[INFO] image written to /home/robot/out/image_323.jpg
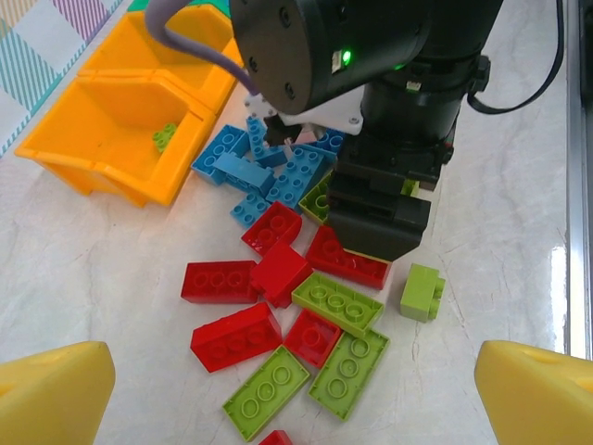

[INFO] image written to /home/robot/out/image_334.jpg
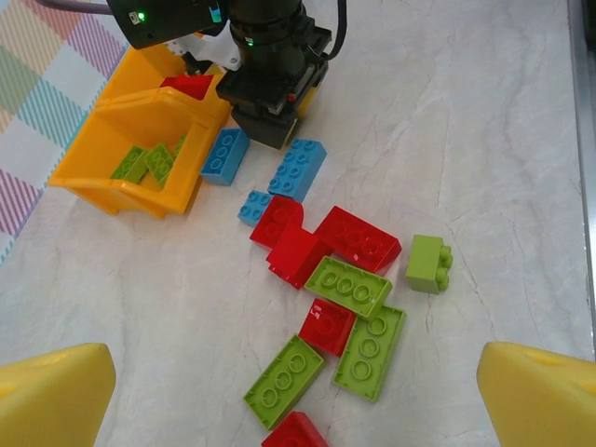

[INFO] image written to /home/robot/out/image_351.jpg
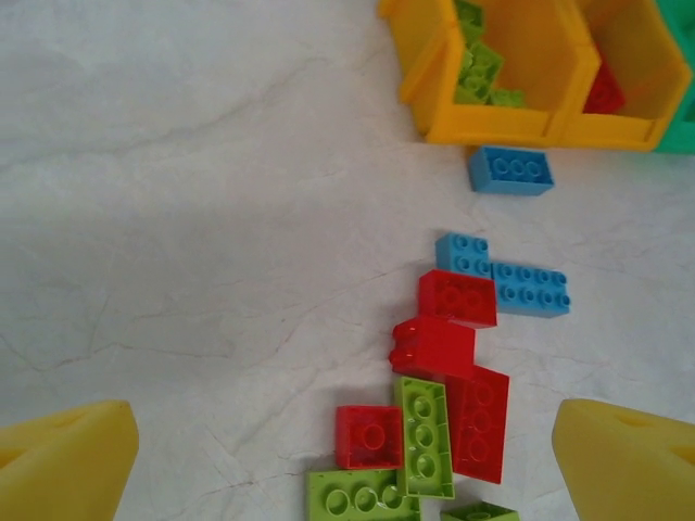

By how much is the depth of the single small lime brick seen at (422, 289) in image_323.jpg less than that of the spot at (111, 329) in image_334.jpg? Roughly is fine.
136 millimeters
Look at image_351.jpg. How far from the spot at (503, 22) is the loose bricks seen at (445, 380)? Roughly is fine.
318 millimeters
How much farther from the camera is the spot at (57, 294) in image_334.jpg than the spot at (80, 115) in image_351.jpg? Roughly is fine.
196 millimeters
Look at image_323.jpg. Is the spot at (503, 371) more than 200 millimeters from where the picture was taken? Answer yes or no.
no
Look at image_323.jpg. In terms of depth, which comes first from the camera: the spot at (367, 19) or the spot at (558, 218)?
the spot at (367, 19)
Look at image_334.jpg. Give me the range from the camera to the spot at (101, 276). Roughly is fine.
432 millimeters
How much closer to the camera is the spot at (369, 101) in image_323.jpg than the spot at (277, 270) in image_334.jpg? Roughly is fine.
98 millimeters
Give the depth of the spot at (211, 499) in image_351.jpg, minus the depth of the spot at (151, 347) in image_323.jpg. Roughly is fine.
-105 millimeters
